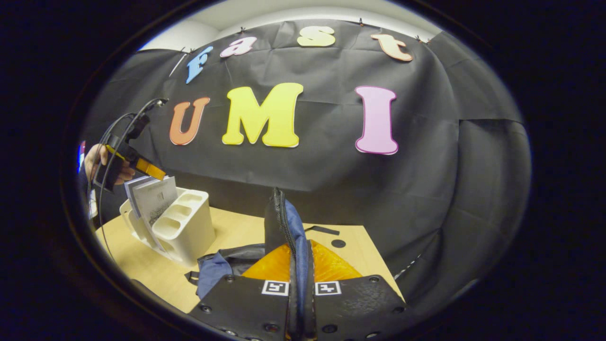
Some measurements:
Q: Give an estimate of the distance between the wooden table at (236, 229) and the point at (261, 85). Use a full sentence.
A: The real-world distance between the wooden table at (236, 229) and the point at (261, 85) is approximately 71.8 cm.
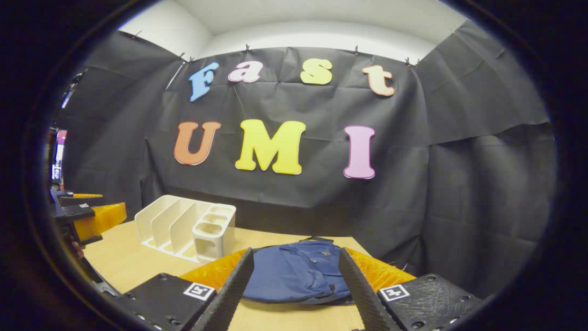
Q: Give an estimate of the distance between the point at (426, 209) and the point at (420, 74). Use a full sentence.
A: The real-world distance between the point at (426, 209) and the point at (420, 74) is approximately 103.4 cm.
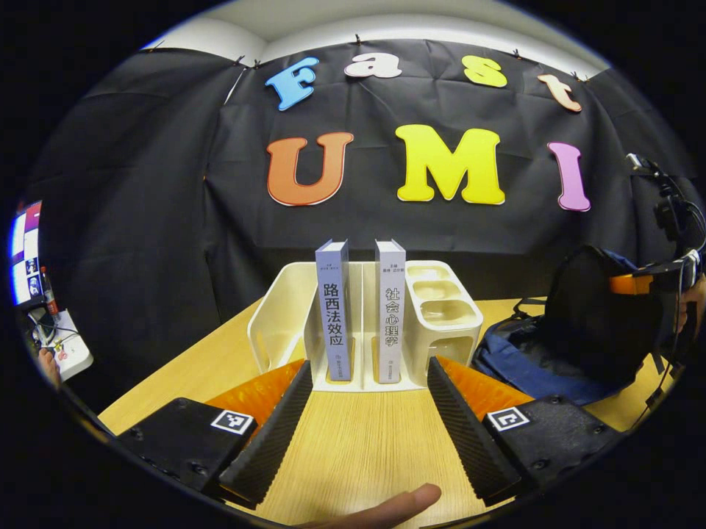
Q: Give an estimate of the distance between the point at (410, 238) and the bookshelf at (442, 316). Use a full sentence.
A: The real-world distance between the point at (410, 238) and the bookshelf at (442, 316) is approximately 35.3 cm.
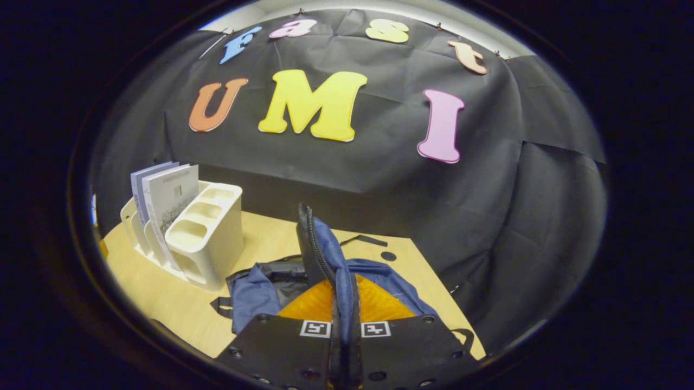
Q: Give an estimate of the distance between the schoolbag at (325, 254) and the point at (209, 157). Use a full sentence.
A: The real-world distance between the schoolbag at (325, 254) and the point at (209, 157) is approximately 72.2 cm.
